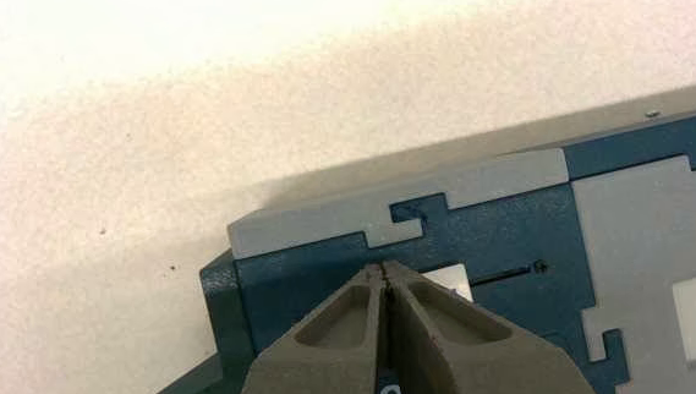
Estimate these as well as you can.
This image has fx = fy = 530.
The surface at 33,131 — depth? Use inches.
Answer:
9.0
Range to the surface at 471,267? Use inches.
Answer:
6.0
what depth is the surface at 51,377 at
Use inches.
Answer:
9.1
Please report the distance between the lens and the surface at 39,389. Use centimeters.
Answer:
23.1
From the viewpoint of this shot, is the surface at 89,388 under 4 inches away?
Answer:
no
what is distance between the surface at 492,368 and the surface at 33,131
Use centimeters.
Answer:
22.4
